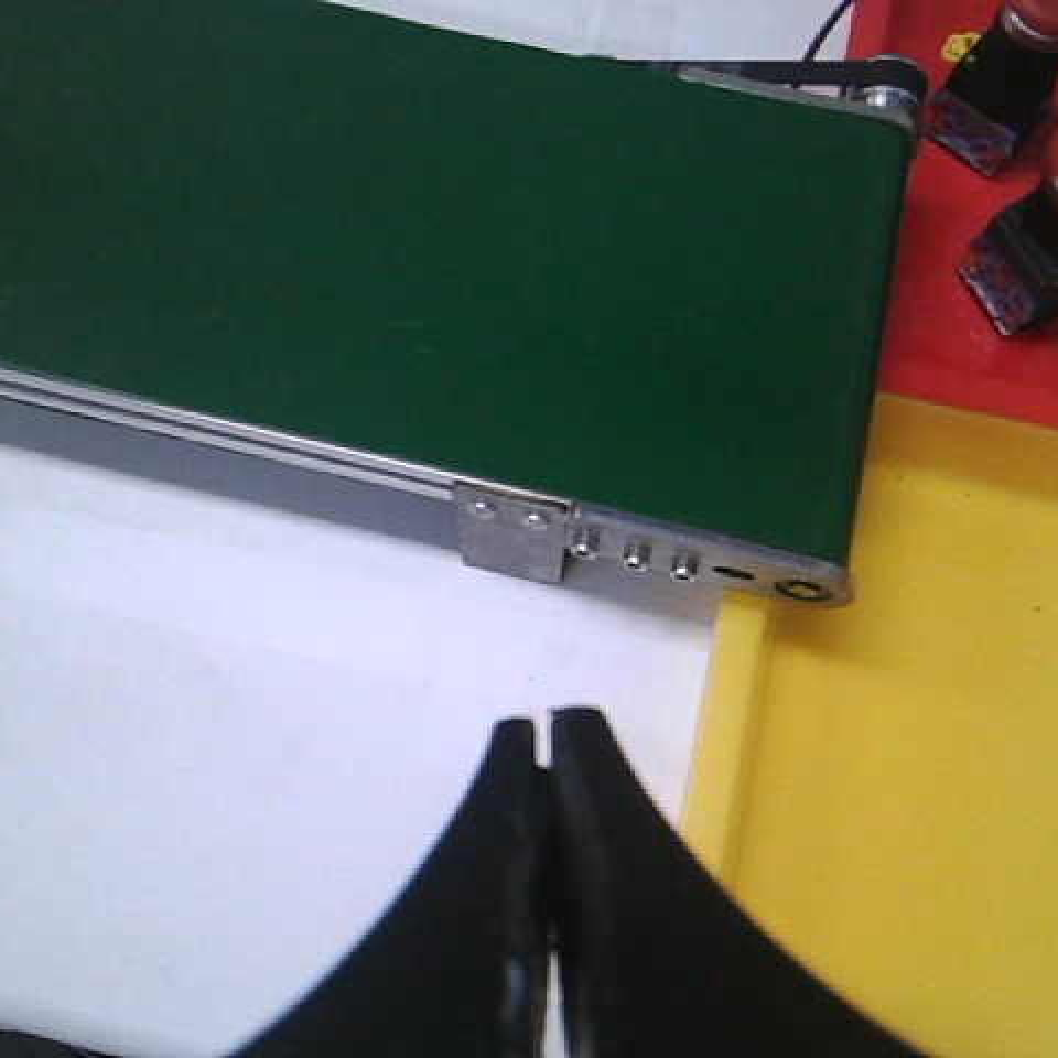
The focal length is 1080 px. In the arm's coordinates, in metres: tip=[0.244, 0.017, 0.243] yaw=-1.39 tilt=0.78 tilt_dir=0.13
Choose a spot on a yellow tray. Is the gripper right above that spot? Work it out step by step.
Yellow tray: at (975, 776)
Where the gripper would land: (532, 924)
Error right in the image ≈ 0.139 m
Error up in the image ≈ 0.041 m
Image right, in the arm's axes = (cos(yaw), sin(yaw)) = (cos(-1.39), sin(-1.39)) = (0.180, -0.984)
Image up, in the arm's axes = (-sin(yaw), cos(yaw)) = (0.984, 0.180)
Move = error right * image right + error up * image up = 0.139 * (0.180, -0.984) + 0.041 * (0.984, 0.180) = (0.065, -0.129) m
Goal = tip + move = (0.244, 0.017) + (0.065, -0.129) = (0.309, -0.112) m
Length of the move = sqrt(0.065^2 + (-0.129)^2) = 0.144 m
Lined up (within 0.02 m)? 0.144 >= 0.02, so no
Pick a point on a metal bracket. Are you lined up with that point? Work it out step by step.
Metal bracket: at (510, 530)
Where the gripper would land: (532, 924)
Error right in the image ≈ -0.005 m
Error up in the image ≈ 0.105 m
Image right, in the arm's axes = (cos(yaw), sin(yaw)) = (cos(-1.39), sin(-1.39)) = (0.180, -0.984)
Image up, in the arm's axes = (-sin(yaw), cos(yaw)) = (0.984, 0.180)
Move = error right * image right + error up * image up = -0.005 * (0.180, -0.984) + 0.105 * (0.984, 0.180) = (0.102, 0.024) m
Goal = tip + move = (0.244, 0.017) + (0.102, 0.024) = (0.346, 0.041) m
Length of the move = sqrt(0.102^2 + 0.024^2) = 0.105 m
Lined up (within 0.02 m)? 0.105 >= 0.02, so no
